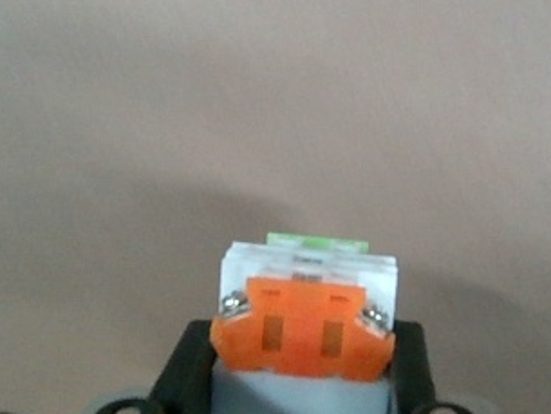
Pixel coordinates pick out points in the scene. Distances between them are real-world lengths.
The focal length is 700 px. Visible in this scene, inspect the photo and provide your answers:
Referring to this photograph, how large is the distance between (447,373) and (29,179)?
5.78 inches

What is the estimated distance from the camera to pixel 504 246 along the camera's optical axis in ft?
0.711

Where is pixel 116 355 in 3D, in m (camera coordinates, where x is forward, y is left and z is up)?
(0.239, 0.050, -0.047)

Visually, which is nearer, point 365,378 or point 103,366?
point 365,378

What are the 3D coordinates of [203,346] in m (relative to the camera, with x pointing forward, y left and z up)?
(0.153, 0.015, -0.029)

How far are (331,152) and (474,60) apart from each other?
0.053 meters

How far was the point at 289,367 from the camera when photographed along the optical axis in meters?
0.138

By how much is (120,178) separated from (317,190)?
6.3 cm

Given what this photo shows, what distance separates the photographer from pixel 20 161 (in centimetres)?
23.2

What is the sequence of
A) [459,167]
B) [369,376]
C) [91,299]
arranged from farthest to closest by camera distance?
[91,299], [459,167], [369,376]

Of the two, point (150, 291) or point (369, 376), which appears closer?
point (369, 376)

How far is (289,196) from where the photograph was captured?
22.3 centimetres

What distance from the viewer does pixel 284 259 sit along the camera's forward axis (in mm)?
144

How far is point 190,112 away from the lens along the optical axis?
0.222 m

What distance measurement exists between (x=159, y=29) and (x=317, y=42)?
0.162 ft

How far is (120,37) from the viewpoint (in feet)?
0.725

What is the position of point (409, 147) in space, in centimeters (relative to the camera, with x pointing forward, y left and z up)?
(21.5, -4.2, 1.9)

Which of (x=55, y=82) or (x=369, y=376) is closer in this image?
(x=369, y=376)

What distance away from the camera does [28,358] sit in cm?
24.2

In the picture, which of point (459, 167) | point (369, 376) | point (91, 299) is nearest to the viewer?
point (369, 376)

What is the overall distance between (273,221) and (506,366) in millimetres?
87

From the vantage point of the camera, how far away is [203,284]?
231 mm

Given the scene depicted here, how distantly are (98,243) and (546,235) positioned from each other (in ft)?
0.466
